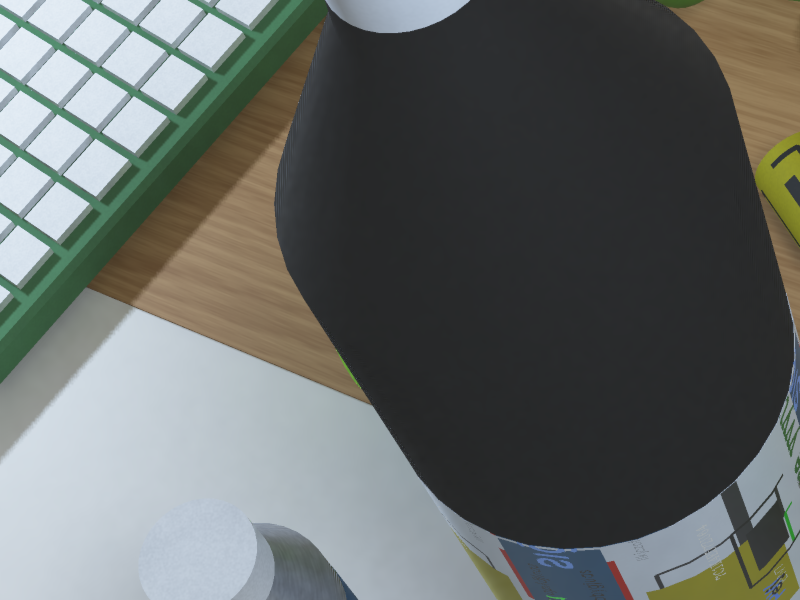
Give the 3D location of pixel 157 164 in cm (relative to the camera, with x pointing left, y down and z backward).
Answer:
(7.8, -4.3, -72.0)

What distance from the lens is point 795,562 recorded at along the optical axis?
50.4 centimetres

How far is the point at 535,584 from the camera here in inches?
19.02

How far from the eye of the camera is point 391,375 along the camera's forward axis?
0.406 meters

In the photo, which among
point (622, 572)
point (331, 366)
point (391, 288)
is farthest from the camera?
point (331, 366)

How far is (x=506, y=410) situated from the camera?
1.327 feet

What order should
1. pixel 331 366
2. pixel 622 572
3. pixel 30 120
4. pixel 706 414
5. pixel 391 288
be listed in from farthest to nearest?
pixel 30 120, pixel 331 366, pixel 622 572, pixel 706 414, pixel 391 288

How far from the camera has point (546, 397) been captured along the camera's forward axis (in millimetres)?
400

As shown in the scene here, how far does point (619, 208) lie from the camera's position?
1.252ft

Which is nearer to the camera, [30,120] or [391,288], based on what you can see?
[391,288]

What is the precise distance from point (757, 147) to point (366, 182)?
12.53 inches

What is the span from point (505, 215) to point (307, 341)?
31.6 centimetres

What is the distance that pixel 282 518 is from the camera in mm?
660

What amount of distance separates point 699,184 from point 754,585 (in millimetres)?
135

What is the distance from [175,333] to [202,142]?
67 mm

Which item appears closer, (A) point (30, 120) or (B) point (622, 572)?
(B) point (622, 572)

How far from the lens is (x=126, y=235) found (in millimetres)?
722

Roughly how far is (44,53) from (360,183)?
393 millimetres

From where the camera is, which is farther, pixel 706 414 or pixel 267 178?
pixel 267 178

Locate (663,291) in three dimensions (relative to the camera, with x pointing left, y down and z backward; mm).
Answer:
(-46, -1, -390)

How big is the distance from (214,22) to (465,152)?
1.252 ft

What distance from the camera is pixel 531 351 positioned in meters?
0.389

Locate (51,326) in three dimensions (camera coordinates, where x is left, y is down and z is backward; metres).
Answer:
(0.112, 0.008, -0.718)
